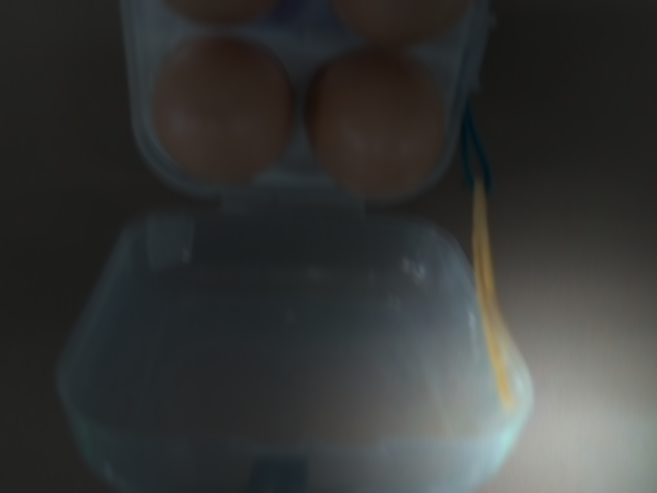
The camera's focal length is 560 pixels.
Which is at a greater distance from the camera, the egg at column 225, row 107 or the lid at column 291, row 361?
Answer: The lid is the more distant one.
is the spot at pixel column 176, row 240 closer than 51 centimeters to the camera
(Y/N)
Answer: Y
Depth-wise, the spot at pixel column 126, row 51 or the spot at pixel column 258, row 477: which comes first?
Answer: The spot at pixel column 258, row 477 is closer to the camera.
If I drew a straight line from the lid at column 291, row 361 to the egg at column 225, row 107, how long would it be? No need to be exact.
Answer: Straight line: 10 centimeters.
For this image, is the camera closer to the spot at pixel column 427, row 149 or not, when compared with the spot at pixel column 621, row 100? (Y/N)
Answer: Y
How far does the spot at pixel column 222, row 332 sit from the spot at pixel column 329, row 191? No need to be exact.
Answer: Best guess: 6 centimeters.
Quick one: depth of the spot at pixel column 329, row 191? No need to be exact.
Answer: 19 centimeters from the camera.
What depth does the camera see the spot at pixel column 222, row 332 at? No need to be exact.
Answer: Estimated at 20 centimeters.
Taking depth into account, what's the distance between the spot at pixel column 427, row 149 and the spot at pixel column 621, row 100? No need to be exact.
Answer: I get 10 centimeters.
